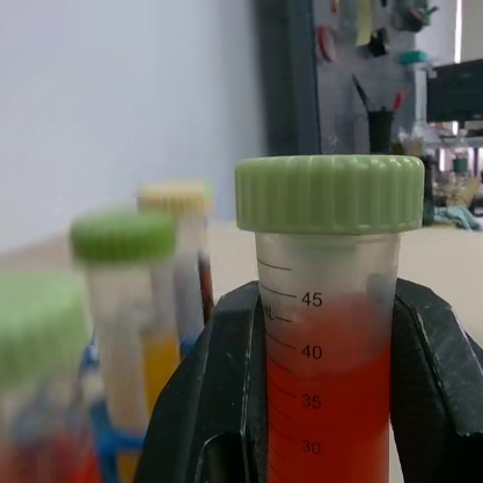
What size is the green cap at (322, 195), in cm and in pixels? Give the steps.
Physical span ≈ 3.2 cm
Endpoints: (236, 195), (422, 195)
Span in pixels = 422 − 236 = 186 px
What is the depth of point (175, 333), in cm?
17.4
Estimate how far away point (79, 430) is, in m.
0.104
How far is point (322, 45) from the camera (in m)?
1.095
